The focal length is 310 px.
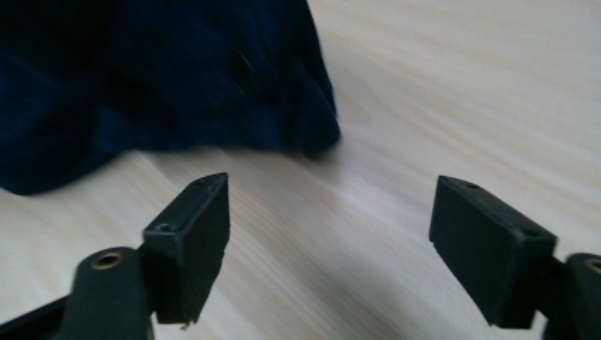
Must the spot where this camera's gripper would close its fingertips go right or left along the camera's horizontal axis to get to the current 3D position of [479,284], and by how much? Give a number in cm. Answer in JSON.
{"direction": "right", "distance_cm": 3.6}

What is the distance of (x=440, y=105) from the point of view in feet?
0.591

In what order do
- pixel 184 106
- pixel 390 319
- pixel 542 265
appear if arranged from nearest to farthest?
pixel 542 265 → pixel 390 319 → pixel 184 106

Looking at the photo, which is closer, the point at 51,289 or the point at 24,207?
the point at 51,289

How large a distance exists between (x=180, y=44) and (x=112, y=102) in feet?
0.202

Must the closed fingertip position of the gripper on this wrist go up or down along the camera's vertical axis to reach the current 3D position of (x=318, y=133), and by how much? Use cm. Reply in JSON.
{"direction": "up", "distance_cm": 2.5}

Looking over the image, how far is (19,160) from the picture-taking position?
0.161 meters

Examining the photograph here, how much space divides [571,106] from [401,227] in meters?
0.124

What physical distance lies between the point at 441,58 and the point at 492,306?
0.564ft

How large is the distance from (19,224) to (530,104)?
0.954ft

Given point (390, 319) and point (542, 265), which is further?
point (390, 319)

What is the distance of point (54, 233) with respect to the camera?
160 mm

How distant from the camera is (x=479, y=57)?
0.647ft

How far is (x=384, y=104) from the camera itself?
0.184 m

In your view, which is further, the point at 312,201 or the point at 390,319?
the point at 312,201

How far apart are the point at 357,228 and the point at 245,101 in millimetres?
82

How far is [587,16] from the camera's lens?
207 mm

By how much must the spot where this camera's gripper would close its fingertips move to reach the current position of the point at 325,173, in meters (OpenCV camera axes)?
(0.005, -0.005, 0.051)

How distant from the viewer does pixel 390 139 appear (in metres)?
0.171

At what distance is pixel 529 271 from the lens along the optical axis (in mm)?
65

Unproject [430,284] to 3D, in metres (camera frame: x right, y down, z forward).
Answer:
(0.056, 0.049, 0.132)

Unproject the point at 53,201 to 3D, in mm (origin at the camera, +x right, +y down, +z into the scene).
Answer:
(-137, 18, 170)

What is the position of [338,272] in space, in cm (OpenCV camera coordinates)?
(1.7, 4.6, 13.8)

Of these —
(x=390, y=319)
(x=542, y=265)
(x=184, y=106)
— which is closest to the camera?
(x=542, y=265)

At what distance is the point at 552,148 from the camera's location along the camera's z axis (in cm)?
16.0

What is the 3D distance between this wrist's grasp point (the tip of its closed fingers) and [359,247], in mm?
46

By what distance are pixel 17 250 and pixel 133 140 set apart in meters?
0.078
